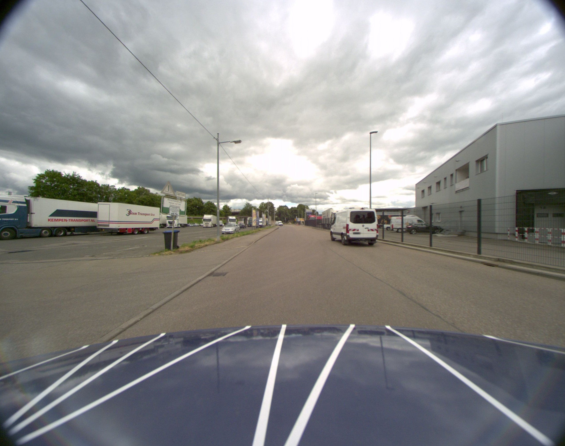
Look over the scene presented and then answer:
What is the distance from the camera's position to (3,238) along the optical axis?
17.6m

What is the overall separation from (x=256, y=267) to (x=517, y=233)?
67.8 ft

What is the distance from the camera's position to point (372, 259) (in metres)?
8.56

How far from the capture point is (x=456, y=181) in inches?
937

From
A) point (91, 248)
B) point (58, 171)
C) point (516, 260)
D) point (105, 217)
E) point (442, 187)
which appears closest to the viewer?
point (516, 260)

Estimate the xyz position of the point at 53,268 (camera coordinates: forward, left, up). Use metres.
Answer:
(7.23, 8.10, -1.62)

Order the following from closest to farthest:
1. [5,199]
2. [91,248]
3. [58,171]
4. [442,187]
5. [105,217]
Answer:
[91,248], [5,199], [105,217], [442,187], [58,171]

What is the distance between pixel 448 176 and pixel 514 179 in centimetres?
1129

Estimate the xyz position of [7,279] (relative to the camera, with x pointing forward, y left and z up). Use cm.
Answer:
(588, 788, -162)

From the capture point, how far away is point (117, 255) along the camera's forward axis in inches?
398

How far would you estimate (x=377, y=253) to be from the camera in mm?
10213

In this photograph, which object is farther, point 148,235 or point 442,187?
point 442,187

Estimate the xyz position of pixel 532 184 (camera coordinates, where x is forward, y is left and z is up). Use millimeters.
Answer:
(15670, -19667, 3034)

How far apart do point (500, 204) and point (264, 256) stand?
20124 millimetres

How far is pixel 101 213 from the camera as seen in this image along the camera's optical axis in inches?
971

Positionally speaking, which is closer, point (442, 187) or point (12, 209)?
point (12, 209)

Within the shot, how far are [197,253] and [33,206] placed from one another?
21433 mm

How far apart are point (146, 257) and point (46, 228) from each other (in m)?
20.8

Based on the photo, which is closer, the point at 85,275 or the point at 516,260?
the point at 85,275

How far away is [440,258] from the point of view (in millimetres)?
8458

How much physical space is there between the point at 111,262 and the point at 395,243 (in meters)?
15.1

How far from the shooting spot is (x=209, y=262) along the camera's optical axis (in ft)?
28.3

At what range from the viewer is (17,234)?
18421 mm
